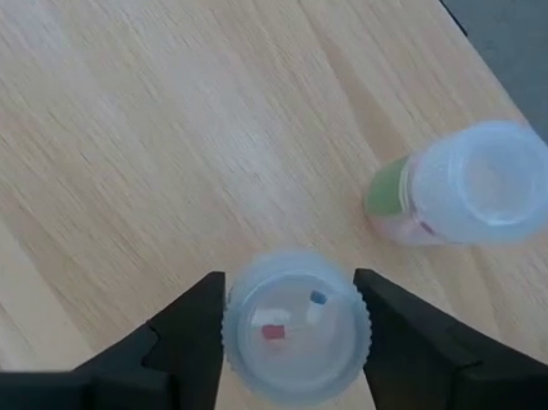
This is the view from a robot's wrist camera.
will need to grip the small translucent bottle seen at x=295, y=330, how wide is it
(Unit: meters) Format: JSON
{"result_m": 0.032}
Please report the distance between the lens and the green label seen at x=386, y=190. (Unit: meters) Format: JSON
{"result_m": 0.141}
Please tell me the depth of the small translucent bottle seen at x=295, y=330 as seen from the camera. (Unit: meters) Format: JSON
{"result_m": 0.090}
